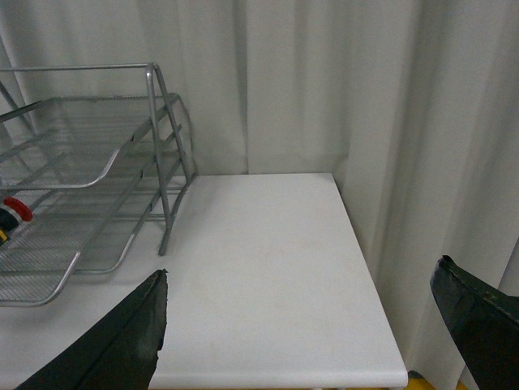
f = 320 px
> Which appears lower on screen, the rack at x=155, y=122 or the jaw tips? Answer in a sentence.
The jaw tips are lower in the photo.
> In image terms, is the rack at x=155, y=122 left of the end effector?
Yes.
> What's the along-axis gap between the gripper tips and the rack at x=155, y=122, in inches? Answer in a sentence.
Depth-wise, along the approach, the rack at x=155, y=122 lies in front of the fingers by 16.0 in.
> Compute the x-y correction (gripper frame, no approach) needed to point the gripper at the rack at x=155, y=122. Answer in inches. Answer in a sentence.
To center the rack at x=155, y=122 on the tool axis, the gripper moves 6.6 in left and 2.9 in down.
